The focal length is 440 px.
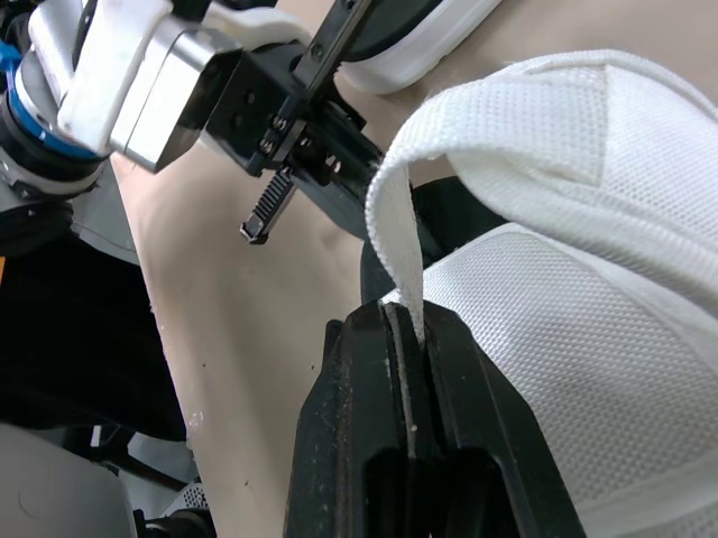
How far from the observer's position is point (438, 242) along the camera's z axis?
174 mm

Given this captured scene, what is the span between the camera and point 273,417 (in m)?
0.223

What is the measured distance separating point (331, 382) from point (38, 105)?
0.243 metres

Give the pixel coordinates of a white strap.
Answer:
(395, 241)

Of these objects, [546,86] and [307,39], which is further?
[307,39]

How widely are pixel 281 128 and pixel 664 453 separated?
0.474ft

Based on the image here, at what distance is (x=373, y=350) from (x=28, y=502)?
0.245 m

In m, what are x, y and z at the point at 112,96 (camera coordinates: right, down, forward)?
(-0.068, -0.049, 0.120)

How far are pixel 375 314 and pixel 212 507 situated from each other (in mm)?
213

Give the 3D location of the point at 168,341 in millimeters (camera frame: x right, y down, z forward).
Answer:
(-126, 45, 291)

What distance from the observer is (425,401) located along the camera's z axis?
2.50 inches

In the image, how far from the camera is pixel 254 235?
8.22 inches

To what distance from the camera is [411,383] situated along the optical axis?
0.065 metres

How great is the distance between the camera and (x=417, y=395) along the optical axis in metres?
0.064

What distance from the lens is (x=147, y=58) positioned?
0.117 meters

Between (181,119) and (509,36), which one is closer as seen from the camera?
(181,119)

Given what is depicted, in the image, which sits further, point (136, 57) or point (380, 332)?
point (136, 57)

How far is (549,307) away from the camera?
0.112 m
